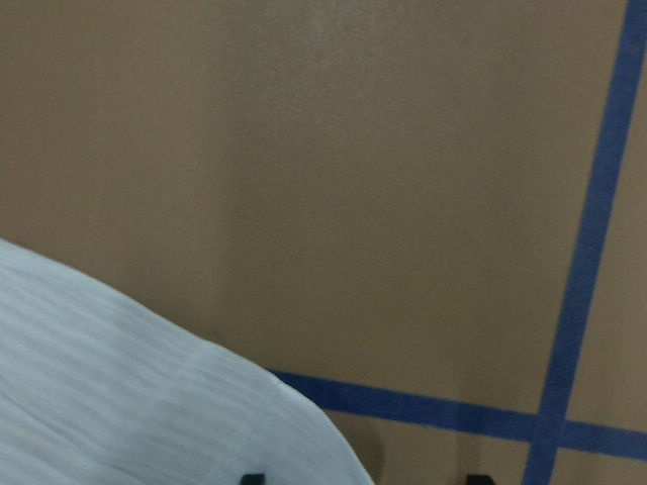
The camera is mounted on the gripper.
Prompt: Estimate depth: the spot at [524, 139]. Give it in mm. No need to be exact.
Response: About 154 millimeters

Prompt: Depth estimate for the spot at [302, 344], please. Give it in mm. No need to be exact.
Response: About 151 millimeters

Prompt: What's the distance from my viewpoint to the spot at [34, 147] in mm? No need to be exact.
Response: About 142 millimeters

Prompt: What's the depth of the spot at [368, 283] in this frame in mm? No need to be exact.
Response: About 152 millimeters

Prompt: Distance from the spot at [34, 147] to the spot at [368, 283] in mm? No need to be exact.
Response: About 111 millimeters

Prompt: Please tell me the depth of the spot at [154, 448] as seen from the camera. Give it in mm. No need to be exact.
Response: About 146 millimeters

